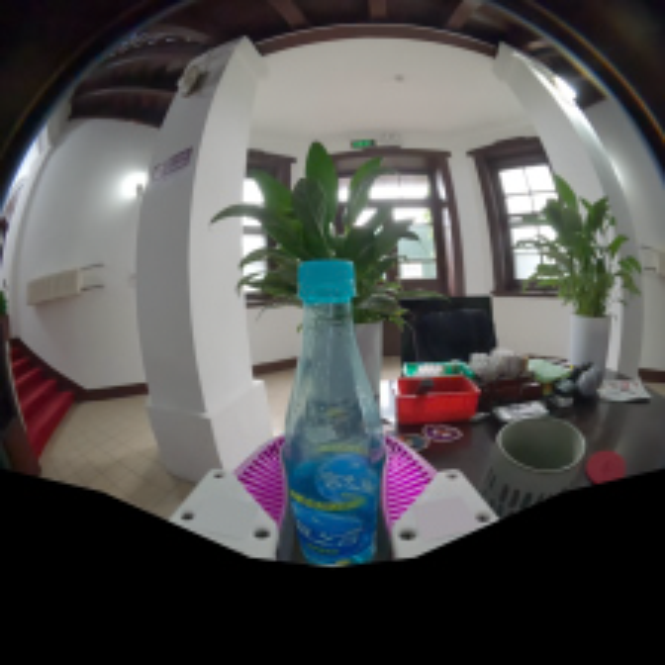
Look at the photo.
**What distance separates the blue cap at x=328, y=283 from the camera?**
10.0 centimeters

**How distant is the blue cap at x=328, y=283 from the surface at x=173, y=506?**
183.1 centimeters

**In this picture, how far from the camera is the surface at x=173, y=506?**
110.2 centimeters

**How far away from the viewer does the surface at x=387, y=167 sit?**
430.5 centimeters

